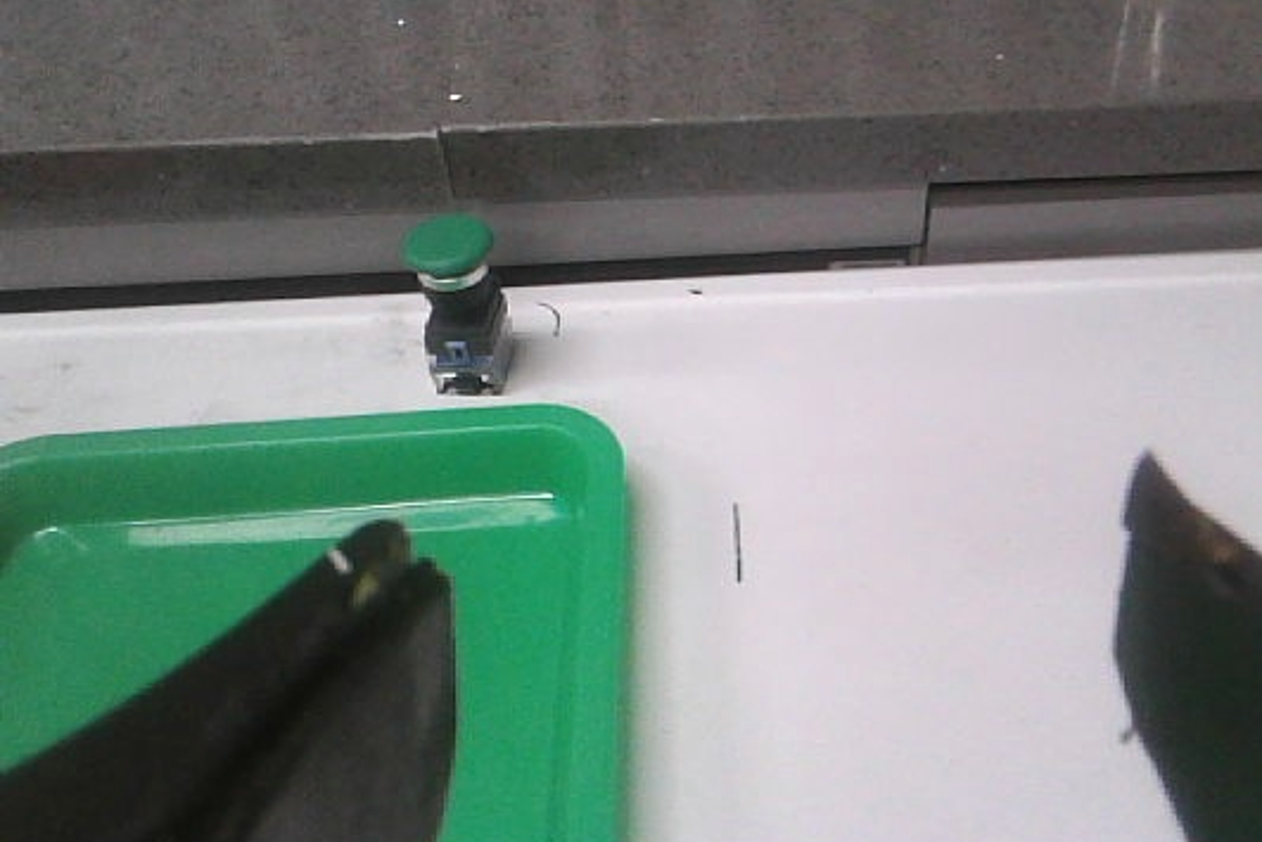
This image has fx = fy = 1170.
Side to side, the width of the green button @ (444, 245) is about 36mm.
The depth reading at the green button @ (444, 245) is 491mm.
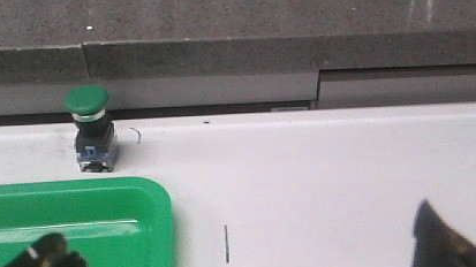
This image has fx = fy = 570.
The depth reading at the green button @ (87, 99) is 492mm.
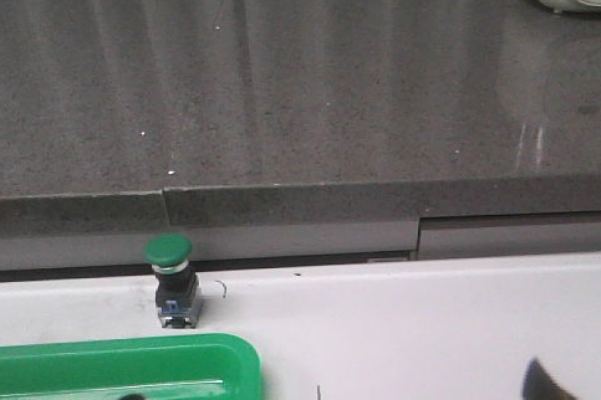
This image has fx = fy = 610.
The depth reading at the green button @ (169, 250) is 491mm.
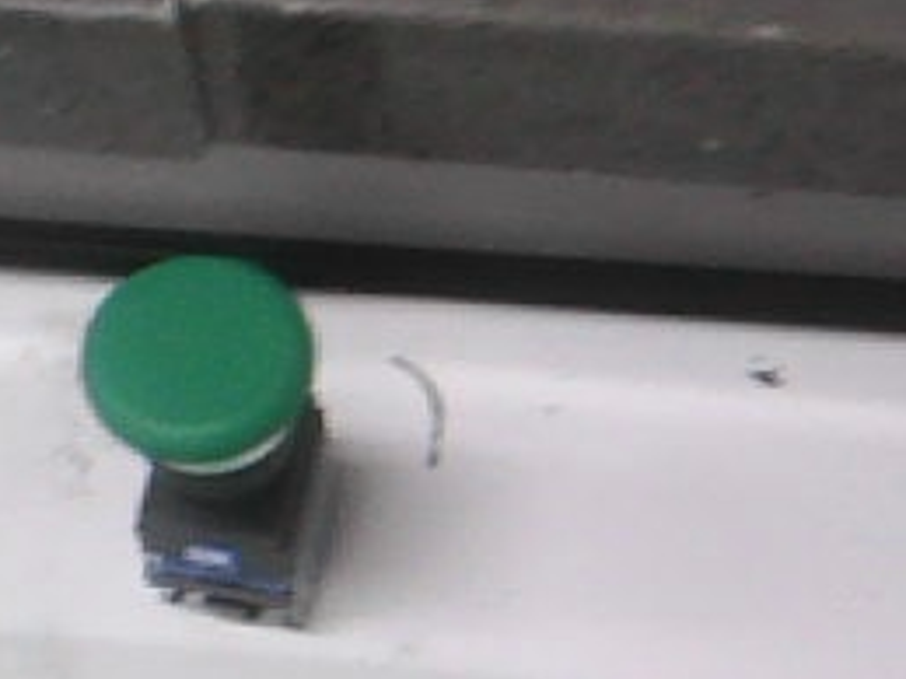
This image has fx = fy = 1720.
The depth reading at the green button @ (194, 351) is 275mm.
